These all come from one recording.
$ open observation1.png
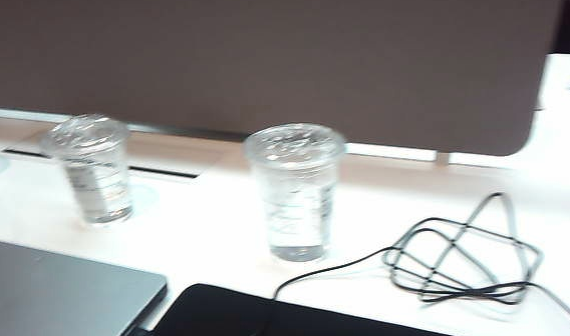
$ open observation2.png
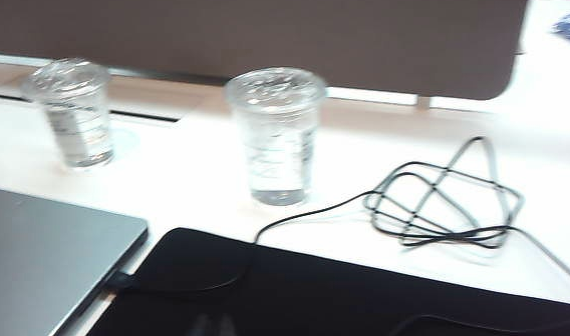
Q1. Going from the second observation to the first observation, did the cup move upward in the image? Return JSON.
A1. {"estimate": "no"}

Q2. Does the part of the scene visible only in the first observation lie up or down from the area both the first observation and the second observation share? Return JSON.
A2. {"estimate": "up"}

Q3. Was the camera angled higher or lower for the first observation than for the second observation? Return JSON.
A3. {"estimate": "higher"}

